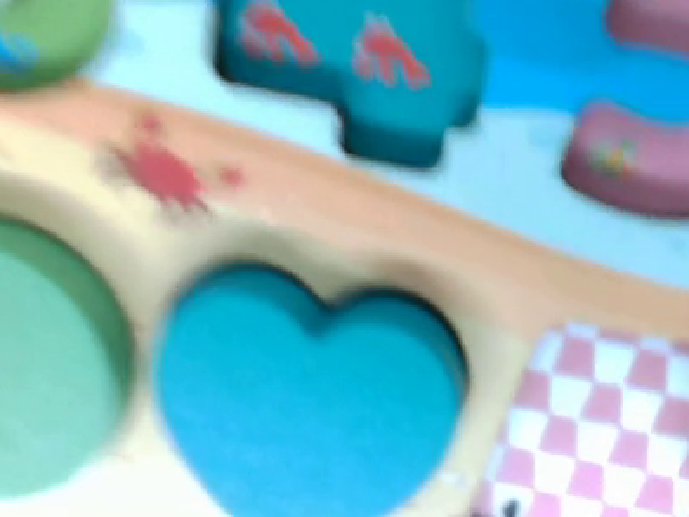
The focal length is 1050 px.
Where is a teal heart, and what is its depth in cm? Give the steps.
Location: (309, 413)
Endpoints: (158, 389), (448, 443)
Size in the image = √((448 − 158)² + (443 − 389)²) = 295 px
Real size ≈ 3.2 cm
Depth = focal length × real size ÷ size in the image = 1050 × 3.2 ÷ 295 = 11.4 cm
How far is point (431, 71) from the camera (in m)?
0.111
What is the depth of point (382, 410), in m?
0.114
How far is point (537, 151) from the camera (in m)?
0.110
